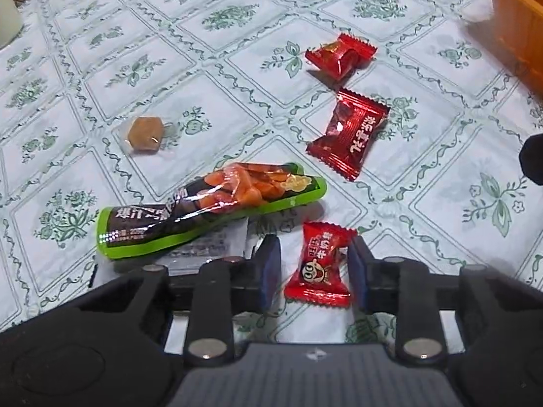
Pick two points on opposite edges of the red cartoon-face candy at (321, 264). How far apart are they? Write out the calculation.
Physical size ≈ 3.9 cm
Edges: (316, 304), (328, 222)
Apparent size = sqrt((328 - 316)^2 + (304 - 222)^2) = 83 px
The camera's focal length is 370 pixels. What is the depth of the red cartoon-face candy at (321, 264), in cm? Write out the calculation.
Distance from the camera = focal length * physical size / apparent size = 370 * 3.9 / 83 = 17.4 cm
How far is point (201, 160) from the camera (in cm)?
21.8
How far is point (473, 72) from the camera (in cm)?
26.0
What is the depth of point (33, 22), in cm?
35.9
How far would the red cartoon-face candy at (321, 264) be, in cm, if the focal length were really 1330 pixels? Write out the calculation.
Distance from the camera = focal length * physical size / apparent size = 1330 * 3.9 / 83 = 62.5 cm
